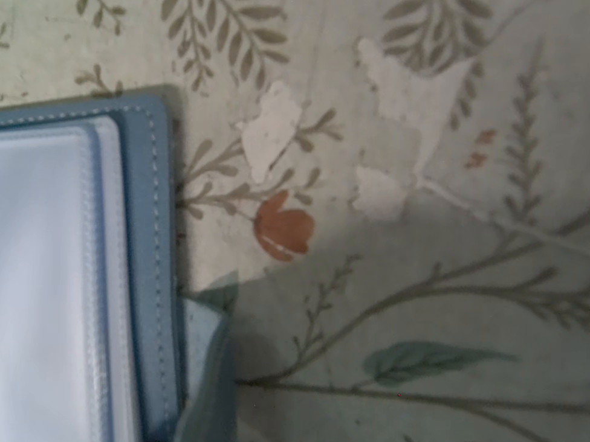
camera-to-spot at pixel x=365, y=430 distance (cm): 8.9
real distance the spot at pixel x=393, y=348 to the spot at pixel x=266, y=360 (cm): 2.5
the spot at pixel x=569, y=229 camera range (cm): 8.3
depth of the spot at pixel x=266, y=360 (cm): 8.9
